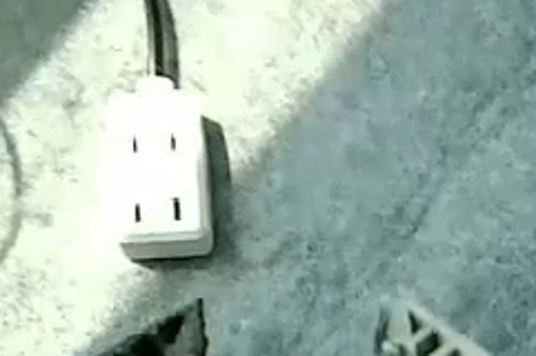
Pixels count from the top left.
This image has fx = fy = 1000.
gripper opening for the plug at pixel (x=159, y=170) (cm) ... 3.1
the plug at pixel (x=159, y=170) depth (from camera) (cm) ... 30.5
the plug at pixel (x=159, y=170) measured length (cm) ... 6.0
